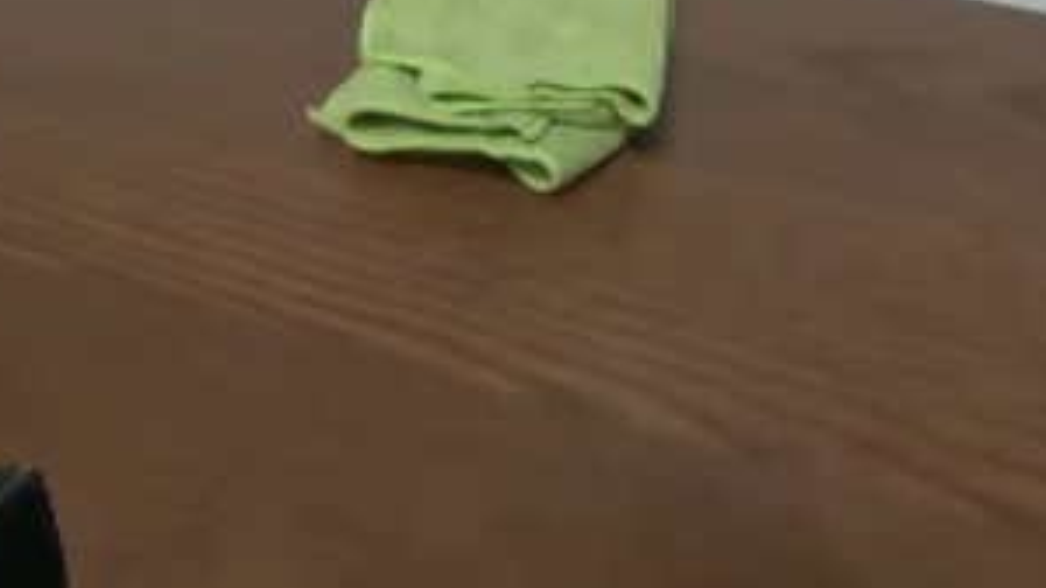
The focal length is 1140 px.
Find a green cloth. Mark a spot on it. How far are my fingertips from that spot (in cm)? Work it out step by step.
Where the fingertips would meet: at (561, 530), depth: about 9.5 cm
Green cloth: at (512, 26), depth: about 45.0 cm
Ahead = object depth - fingertip depth = 45.0 - 9.5 = 35.5 cm
Right of the fingertips: about -2.3 cm
Down from the fingertips: about -7.4 cm
Total distance = sqrt(ahead^2 + right^2 + down^2) = sqrt(35.5^2 + (-2.3)^2 + (-7.4)^2) = 36.3 cm
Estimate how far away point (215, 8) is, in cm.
52.7
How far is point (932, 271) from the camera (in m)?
0.40
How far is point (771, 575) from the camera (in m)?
0.29
